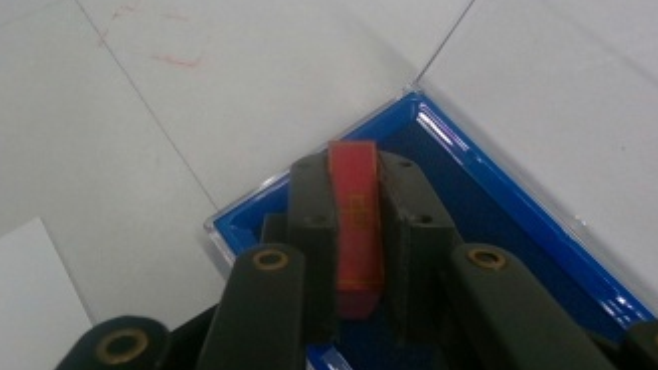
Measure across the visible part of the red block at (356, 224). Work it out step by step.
Real size ≈ 4.4 cm
Opposite edges: (352, 140), (361, 319)
Size in pixels = √((361 - 352)² + (319 - 140)²) = 179 px
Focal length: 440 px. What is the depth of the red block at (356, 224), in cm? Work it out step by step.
Distance = focal length · real size / size in pixels = 440 · 4.4 / 179 = 10.8 cm
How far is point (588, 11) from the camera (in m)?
0.20
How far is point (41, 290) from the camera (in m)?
0.13
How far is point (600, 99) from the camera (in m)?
0.17
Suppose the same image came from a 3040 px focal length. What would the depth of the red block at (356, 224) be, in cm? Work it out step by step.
Distance = focal length · real size / size in pixels = 3040 · 4.4 / 179 = 74.7 cm
